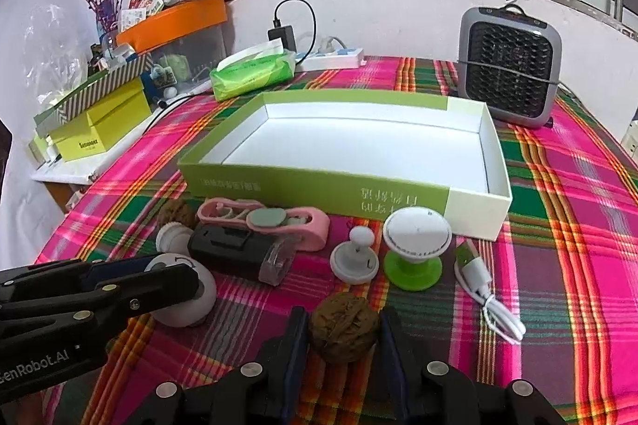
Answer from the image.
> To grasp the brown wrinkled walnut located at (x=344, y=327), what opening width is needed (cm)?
2.9
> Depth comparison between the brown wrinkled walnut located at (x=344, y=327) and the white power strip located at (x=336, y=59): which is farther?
white power strip
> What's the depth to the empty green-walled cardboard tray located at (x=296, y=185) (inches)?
7.0
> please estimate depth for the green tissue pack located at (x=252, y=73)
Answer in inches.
15.0
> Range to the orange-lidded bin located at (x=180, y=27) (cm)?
39.4
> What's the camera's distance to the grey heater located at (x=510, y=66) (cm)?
21.7
